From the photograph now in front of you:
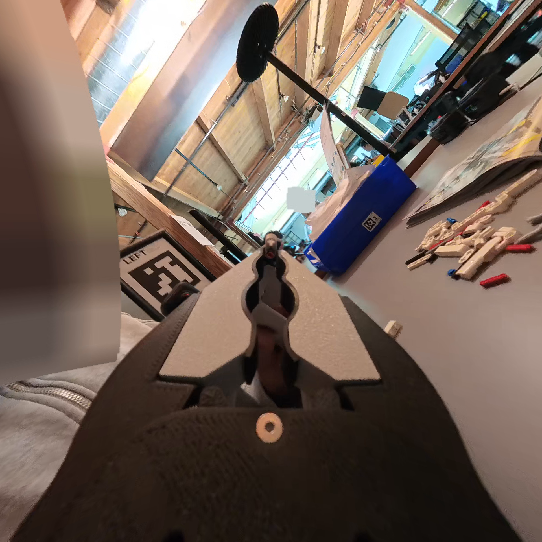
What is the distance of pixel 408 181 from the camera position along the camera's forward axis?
0.530 m

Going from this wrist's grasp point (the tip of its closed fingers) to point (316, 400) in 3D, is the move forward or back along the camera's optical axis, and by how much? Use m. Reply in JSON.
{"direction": "back", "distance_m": 0.094}

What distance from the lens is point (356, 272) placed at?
46.5cm

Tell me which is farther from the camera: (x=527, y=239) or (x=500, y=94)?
(x=500, y=94)

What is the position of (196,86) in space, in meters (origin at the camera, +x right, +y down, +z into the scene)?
(-0.733, -1.808, 2.225)

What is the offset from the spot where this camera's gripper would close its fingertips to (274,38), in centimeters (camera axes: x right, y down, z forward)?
(2.4, -157.3, 140.2)

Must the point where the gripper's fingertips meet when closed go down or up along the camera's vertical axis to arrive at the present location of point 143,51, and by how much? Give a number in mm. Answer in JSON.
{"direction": "up", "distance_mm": 1659}

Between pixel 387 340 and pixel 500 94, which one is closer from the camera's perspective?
pixel 387 340

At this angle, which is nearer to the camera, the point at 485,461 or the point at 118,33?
the point at 485,461

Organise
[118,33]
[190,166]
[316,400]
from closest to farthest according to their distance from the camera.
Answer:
[316,400] → [118,33] → [190,166]

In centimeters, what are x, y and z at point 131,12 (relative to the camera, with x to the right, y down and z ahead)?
(-95.2, -176.4, 155.1)

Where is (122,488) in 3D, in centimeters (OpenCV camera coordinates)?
(-2.7, 4.0, 4.2)

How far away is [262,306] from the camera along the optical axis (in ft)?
0.563

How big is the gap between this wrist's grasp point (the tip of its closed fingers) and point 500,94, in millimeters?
643

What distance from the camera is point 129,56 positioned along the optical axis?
1680 mm

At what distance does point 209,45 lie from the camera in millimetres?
2177

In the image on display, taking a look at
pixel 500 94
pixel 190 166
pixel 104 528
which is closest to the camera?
pixel 104 528

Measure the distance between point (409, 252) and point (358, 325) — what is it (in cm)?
29.1

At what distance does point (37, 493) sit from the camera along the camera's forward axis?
14.5 centimetres

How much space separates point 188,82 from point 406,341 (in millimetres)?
2899

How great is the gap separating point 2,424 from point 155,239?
0.644 metres

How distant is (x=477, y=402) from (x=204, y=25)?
321.3cm

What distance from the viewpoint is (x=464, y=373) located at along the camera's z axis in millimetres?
132

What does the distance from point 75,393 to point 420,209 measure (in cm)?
48.3

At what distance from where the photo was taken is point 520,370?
11.0 centimetres

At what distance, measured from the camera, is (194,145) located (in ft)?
13.303

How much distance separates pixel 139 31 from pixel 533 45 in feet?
8.840
